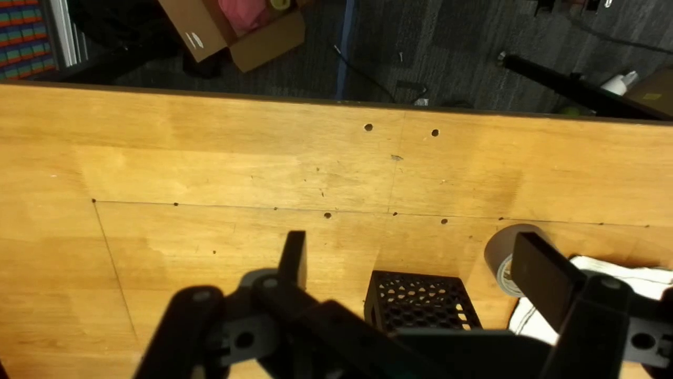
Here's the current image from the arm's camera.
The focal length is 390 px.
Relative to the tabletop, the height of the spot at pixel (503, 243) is 2.3cm.
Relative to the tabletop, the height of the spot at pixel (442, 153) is 0.0cm.
